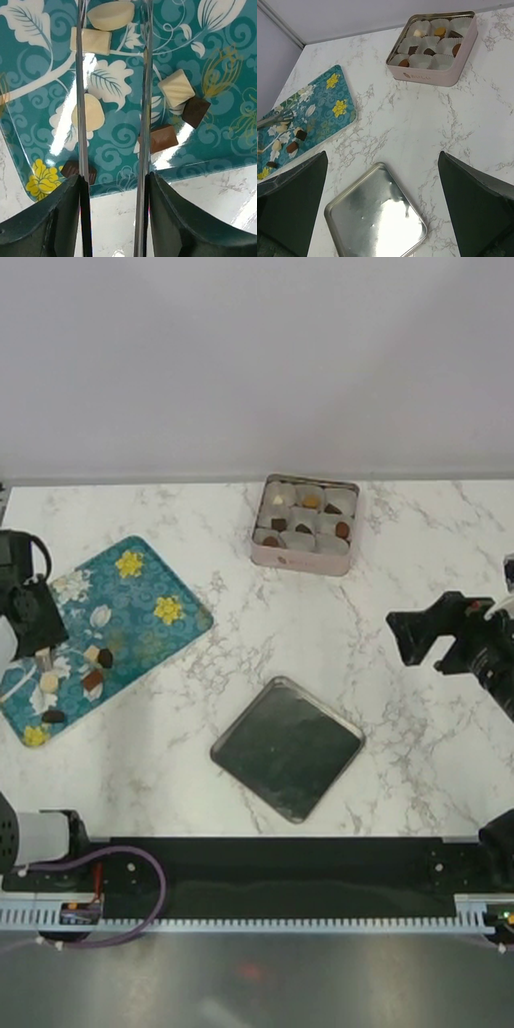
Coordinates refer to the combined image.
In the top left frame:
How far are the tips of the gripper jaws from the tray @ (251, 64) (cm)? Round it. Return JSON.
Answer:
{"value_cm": 19}
